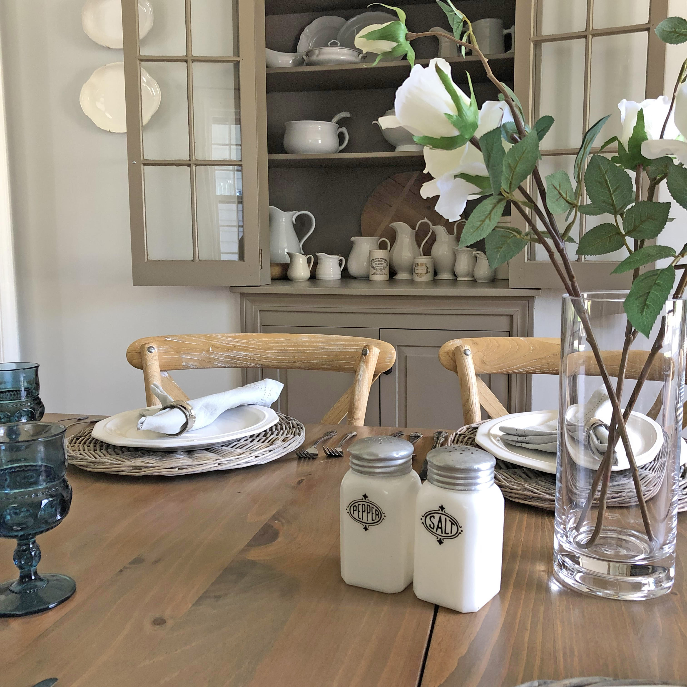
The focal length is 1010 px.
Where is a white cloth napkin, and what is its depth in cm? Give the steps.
Position in the image: (207, 405)
Edges: (138, 422), (282, 387)
Span in pixels = √((282 - 138)² + (422 - 387)²) = 148 px
Actual span ≈ 19.6 cm
Distance = focal length · actual span / span in pixels = 1010 · 19.6 / 148 = 133.8 cm
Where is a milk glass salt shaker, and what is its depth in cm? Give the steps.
Position in the image: (458, 530)
Edges: (455, 609), (461, 446)
Span in pixels = √((461 - 455)² + (609 - 446)²) = 163 px
Actual span ≈ 14.7 cm
Distance = focal length · actual span / span in pixels = 1010 · 14.7 / 163 = 91.1 cm
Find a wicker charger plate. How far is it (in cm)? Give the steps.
Position in the image: (186, 460)
Edges: (68, 460), (304, 439)
Span in pixels = √((304 - 68)² + (460 - 439)²) = 237 px
Actual span ≈ 29.1 cm
Distance = focal length · actual span / span in pixels = 1010 · 29.1 / 237 = 124.0 cm
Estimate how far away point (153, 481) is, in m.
1.206
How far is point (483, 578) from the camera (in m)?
0.917
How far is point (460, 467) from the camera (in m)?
0.894
